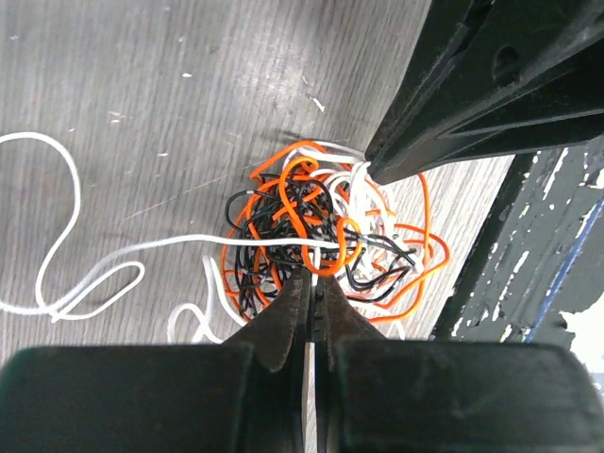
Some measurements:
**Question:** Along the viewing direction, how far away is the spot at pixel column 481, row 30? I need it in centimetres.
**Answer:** 9.5 cm

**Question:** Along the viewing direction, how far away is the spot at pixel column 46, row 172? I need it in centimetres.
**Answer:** 17.1 cm

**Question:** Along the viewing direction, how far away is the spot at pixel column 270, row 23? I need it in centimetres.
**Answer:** 16.9 cm

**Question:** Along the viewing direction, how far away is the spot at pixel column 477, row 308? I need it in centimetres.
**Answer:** 25.3 cm

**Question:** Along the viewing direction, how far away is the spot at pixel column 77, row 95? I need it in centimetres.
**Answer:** 16.3 cm

